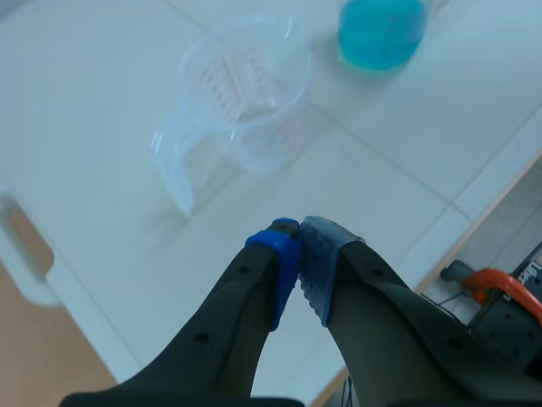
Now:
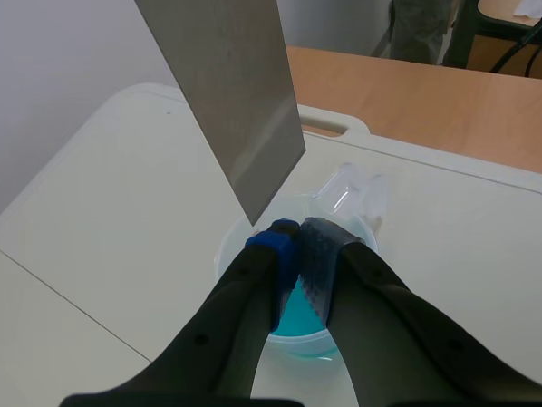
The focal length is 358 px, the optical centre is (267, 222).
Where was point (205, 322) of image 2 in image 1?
on the gripper
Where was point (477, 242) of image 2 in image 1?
[526, 23]
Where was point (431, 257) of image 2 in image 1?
[484, 28]
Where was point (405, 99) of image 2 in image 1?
out of view
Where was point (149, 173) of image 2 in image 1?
out of view
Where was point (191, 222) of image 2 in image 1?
out of view
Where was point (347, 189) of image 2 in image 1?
out of view
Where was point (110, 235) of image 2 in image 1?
out of view
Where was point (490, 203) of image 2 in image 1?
out of view
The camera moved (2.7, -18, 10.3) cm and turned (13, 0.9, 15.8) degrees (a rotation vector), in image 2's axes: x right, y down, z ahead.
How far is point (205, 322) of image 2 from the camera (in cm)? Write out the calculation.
Match in image 1: it moves with the camera, so can't triangulate
Depth ≈ 7.4 cm
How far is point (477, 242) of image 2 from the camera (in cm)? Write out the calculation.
Match in image 1: (526, 23)
Lens distortion: small
With the camera's turn undone = (526, 23) rotated by (-13, -0.9, -15.8) degrees = (445, 67)
Shift in y = 67 - 242 = -175 px
Pixels from centre = 67 - 222 = -155 px
Depth = (focal length * move down - pixels from centre * move ahead) / shift = (358 * (-18) - (-155) * 10.3) / (-175) = (-6444 - (-1596.5)) / (-175) = -4847.5 / (-175) = 27.7 cm
